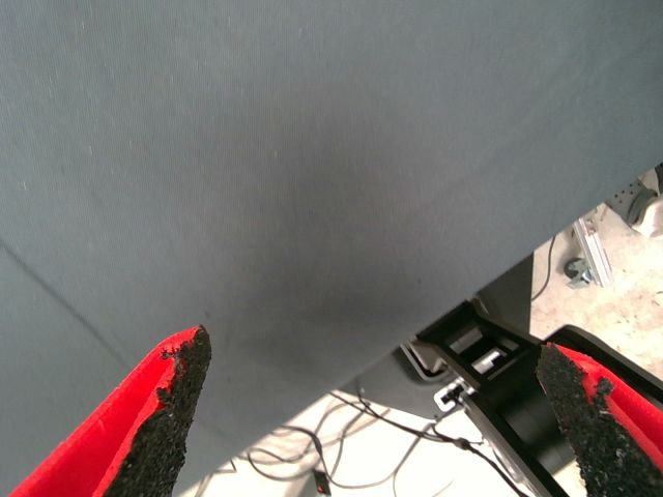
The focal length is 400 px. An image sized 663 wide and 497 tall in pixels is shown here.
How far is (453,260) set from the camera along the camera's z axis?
21.4 centimetres

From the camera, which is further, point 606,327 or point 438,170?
point 606,327

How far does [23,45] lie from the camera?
0.15 m

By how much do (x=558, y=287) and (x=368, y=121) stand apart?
1248mm

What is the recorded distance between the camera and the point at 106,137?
0.531 feet

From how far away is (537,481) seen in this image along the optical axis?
0.38m

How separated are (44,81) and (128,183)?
4.7 cm

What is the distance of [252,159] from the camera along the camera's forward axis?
0.18 metres

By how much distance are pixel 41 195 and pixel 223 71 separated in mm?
90

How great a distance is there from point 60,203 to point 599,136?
0.863 ft

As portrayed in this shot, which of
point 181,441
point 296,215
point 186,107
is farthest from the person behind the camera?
point 296,215

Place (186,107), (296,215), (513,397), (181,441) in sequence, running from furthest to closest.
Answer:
(513,397) → (296,215) → (186,107) → (181,441)

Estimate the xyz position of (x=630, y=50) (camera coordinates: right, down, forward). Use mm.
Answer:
(149, -104, 204)

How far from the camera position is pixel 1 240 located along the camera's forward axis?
0.16 m

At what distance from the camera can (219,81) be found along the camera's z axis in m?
0.17

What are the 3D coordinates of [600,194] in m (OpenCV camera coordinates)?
(0.148, -0.033, 0.225)

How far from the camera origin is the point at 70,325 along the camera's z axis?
0.18 metres

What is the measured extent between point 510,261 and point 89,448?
21.1cm

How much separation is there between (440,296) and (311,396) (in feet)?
0.29

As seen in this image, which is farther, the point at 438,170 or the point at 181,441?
the point at 438,170

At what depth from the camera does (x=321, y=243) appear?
0.638 feet

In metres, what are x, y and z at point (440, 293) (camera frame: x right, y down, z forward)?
(0.055, 0.022, 0.218)

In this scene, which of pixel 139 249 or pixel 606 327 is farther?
pixel 606 327
